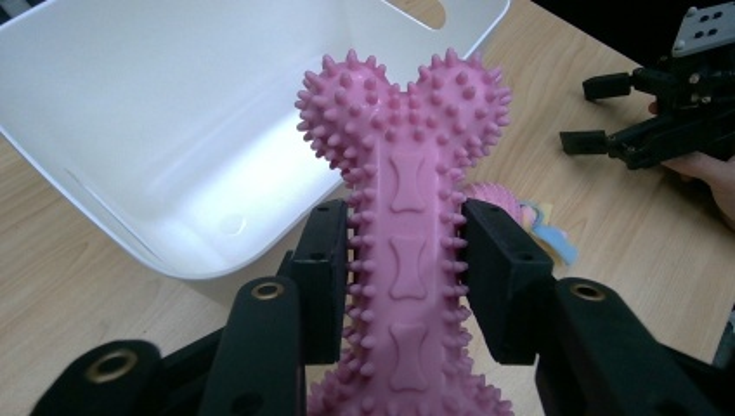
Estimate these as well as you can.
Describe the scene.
A black gripper holds up a spiky, bone-shaped toy above a light wooden surface. A white bin stands behind it on the left, and a small item with colourful fabric lies on the surface. Another black gripper and part of a hand are visible on the right.
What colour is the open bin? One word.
White
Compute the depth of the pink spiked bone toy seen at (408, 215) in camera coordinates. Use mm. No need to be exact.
Around 80 mm
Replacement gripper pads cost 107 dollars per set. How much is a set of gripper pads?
107 dollars
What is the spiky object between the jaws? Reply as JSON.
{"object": "bone-shaped toy"}
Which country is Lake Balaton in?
Lake Balaton is in Hungary.
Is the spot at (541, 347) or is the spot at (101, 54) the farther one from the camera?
The spot at (101, 54)
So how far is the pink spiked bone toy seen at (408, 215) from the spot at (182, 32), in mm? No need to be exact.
Around 259 mm
